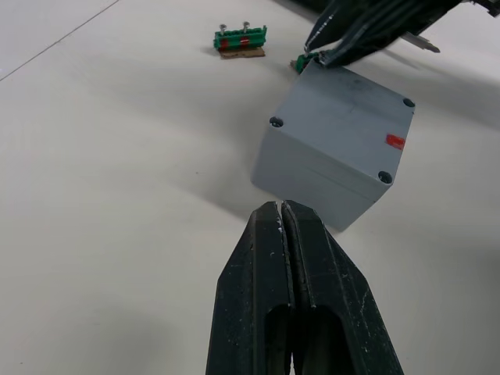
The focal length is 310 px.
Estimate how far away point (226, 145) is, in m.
0.221
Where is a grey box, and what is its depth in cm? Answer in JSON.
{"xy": [330, 160], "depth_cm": 16.0}
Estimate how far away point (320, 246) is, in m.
0.069
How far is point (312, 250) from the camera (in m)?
0.067
